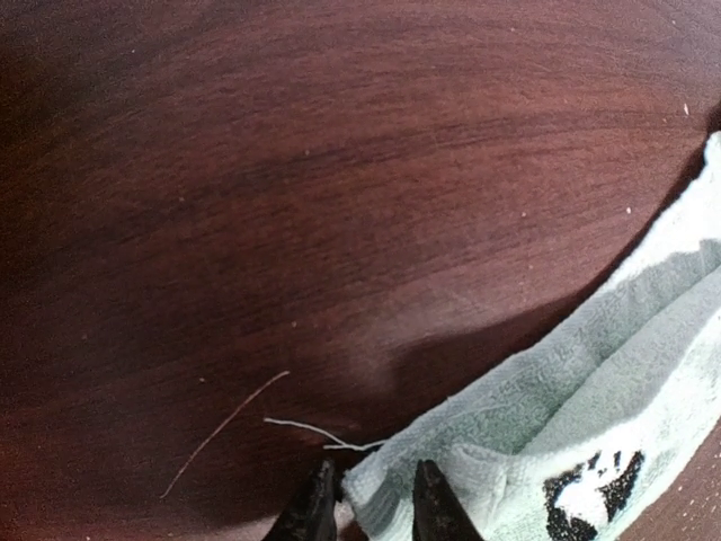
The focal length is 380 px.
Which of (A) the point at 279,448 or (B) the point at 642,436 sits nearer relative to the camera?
(A) the point at 279,448

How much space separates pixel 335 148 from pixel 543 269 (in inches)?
2.75

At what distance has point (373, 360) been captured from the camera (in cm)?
9.6

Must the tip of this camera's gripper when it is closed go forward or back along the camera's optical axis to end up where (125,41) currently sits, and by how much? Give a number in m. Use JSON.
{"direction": "back", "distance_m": 0.022}

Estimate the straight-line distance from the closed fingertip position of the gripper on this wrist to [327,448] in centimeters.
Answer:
1.5

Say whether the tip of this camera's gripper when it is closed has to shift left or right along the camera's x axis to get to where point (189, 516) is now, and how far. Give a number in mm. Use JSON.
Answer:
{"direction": "left", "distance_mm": 53}

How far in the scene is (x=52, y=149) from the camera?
0.227 feet

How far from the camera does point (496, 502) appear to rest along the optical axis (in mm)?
98

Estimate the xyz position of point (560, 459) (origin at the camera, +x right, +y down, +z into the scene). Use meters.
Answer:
(0.060, 0.056, 0.101)

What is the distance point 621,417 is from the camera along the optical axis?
0.344ft

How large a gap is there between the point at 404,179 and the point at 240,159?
41mm

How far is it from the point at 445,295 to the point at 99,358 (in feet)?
0.30

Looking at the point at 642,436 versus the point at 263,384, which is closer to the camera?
the point at 263,384

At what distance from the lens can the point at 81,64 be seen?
0.07 meters

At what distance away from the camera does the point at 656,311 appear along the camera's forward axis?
11.9 centimetres

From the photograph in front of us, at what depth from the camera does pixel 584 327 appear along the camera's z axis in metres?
0.11

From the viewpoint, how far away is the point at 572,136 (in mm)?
106

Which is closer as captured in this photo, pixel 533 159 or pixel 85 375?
pixel 85 375

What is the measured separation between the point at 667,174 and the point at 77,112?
0.21 m

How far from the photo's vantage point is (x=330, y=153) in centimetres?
8.8

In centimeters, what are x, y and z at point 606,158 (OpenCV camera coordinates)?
(8.3, -4.3, 11.1)

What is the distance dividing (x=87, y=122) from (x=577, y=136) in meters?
0.14

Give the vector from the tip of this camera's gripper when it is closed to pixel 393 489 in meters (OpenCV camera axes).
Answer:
(0.005, 0.004, 0.000)

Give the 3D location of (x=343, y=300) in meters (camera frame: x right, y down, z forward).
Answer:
(-0.007, 0.004, 0.092)

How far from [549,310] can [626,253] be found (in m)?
0.04
